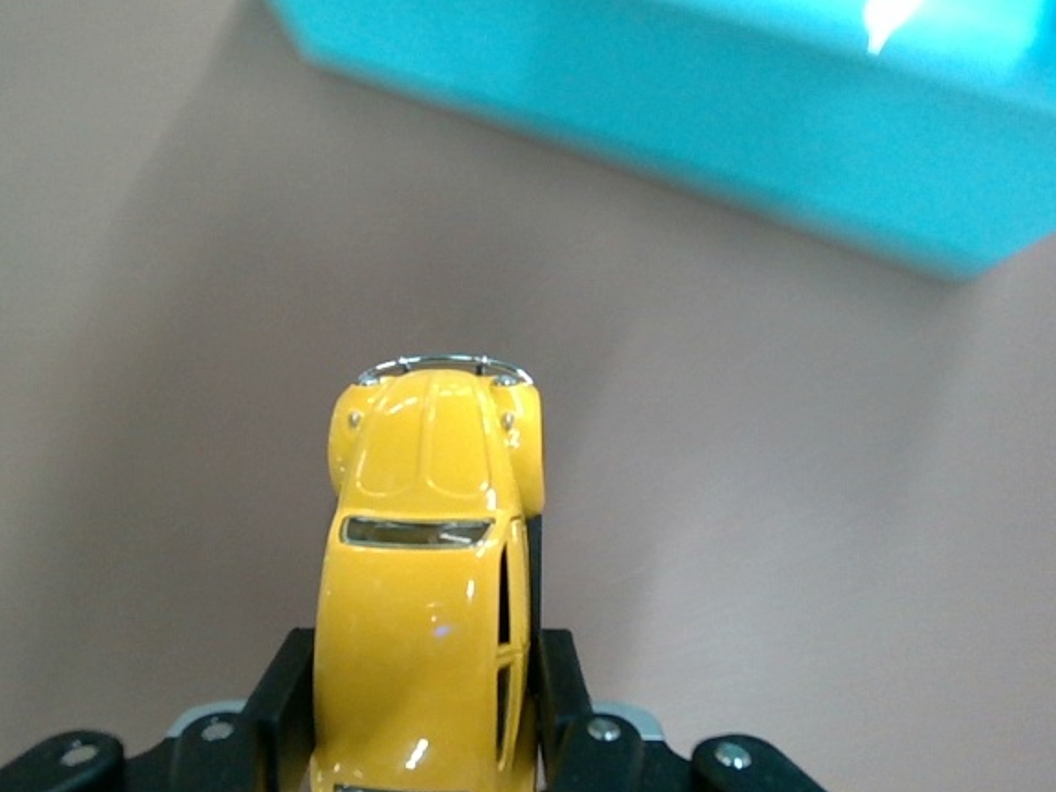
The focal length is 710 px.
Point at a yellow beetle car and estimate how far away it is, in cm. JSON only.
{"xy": [425, 723], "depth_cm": 11.9}
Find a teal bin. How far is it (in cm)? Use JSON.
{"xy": [862, 96], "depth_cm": 20.1}
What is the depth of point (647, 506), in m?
0.24
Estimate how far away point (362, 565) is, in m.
0.13
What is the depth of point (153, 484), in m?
0.27
